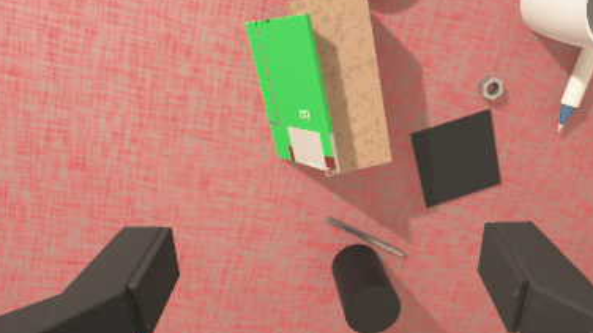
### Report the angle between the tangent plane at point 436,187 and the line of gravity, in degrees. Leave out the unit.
90

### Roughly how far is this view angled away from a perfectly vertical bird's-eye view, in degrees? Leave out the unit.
21

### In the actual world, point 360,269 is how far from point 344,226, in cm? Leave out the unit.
3.8

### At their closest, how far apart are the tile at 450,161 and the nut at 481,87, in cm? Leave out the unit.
0.9

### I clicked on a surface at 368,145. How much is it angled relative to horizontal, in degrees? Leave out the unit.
0

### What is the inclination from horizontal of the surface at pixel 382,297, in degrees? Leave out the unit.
1

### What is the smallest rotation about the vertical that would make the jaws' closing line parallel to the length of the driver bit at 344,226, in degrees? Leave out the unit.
32

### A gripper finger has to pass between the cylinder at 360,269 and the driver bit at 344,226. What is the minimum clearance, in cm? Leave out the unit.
0.5

